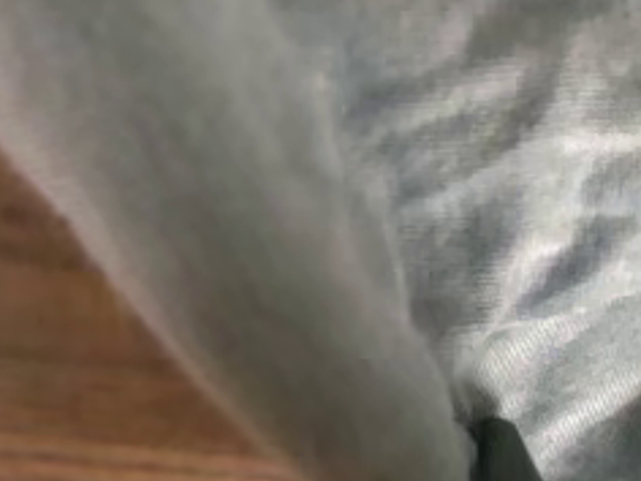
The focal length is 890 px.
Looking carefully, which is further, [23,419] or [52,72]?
[23,419]

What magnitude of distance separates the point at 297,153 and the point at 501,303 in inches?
0.98

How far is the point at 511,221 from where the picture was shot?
0.083m

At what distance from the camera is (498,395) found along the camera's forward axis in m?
0.092

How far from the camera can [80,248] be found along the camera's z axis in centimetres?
9.2

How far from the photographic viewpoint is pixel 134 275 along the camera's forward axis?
0.287ft

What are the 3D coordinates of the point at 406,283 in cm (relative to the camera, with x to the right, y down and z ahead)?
(0.9, 0.4, 8.6)

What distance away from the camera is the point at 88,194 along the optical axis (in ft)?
0.271

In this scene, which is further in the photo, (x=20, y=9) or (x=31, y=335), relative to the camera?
(x=31, y=335)

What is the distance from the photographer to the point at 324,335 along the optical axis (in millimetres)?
87

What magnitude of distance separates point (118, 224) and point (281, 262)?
0.015 m

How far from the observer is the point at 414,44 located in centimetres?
7.7

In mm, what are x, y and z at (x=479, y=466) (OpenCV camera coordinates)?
(15, 21, 82)

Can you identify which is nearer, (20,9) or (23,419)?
(20,9)

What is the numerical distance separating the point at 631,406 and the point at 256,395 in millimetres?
40

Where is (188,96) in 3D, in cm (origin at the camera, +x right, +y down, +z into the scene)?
(-1.1, -1.2, 7.8)

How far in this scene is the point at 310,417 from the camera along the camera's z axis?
91 millimetres

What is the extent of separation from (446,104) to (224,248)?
0.024m

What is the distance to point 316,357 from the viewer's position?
0.088m
